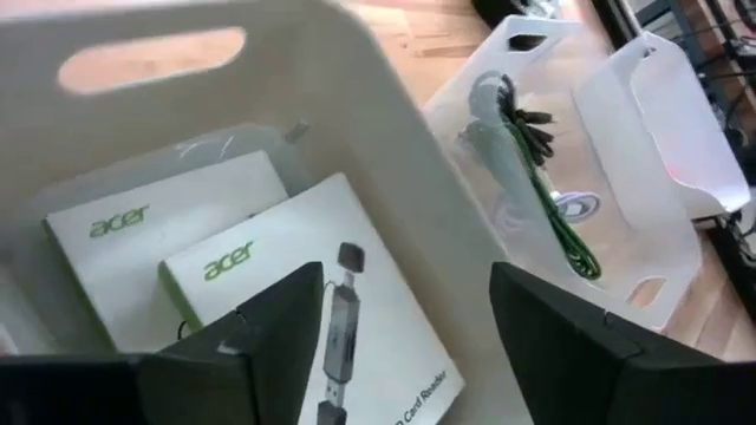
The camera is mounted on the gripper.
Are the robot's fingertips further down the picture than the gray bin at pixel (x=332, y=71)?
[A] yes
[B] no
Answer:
[A]
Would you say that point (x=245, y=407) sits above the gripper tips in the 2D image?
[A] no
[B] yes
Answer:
[A]
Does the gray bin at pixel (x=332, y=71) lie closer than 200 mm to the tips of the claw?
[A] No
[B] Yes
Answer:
[B]
